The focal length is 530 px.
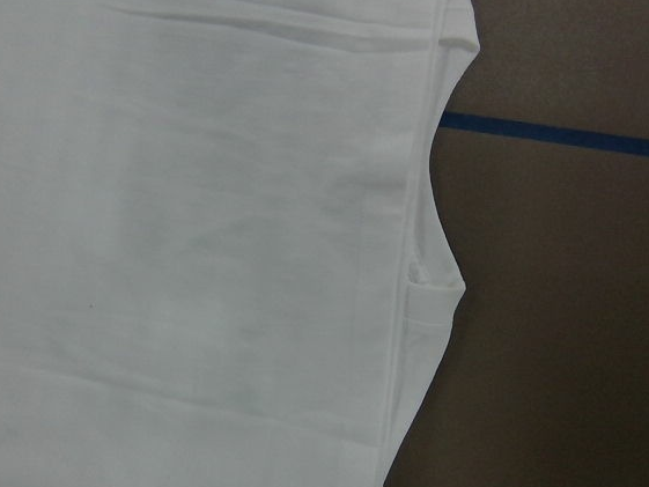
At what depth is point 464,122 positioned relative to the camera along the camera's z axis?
0.320 meters

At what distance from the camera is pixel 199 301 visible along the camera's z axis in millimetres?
314

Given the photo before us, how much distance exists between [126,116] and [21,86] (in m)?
0.073

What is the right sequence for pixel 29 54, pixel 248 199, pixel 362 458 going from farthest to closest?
pixel 29 54 > pixel 248 199 > pixel 362 458

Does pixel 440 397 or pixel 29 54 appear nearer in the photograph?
pixel 440 397

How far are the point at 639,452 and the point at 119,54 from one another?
383 mm

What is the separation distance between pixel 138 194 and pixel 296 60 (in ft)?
0.418

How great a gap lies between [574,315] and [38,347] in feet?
1.022

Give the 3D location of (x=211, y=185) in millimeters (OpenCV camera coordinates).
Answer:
(-68, -35, 321)

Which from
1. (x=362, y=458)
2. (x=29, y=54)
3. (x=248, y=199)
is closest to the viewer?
(x=362, y=458)

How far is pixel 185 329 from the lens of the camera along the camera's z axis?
0.312 metres

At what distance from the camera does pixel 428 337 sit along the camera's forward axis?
0.992 feet

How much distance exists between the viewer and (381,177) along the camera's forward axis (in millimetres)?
315

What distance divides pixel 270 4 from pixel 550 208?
0.212m

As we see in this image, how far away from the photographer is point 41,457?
0.307 metres

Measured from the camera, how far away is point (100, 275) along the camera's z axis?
1.047ft

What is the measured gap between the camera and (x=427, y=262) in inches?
12.21

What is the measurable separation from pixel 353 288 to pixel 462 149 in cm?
10.5

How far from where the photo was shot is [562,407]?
297 millimetres

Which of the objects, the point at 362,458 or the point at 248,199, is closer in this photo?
the point at 362,458

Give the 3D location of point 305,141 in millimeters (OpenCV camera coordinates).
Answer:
(-11, -61, 321)

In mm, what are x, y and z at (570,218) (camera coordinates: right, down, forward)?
(142, -15, 309)

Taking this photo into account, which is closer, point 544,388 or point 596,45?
point 544,388
